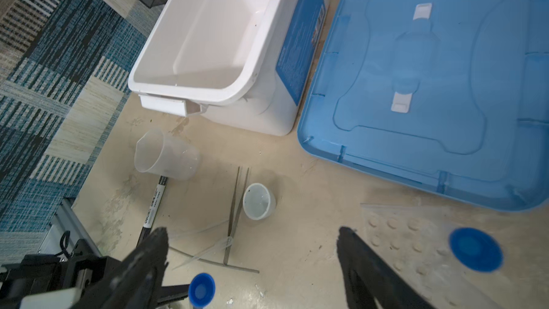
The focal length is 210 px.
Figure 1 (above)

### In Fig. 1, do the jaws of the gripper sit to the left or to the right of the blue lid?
left

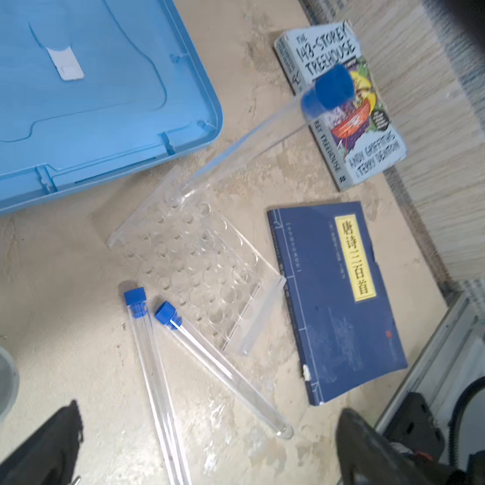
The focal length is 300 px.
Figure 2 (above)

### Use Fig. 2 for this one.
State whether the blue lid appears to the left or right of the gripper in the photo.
left

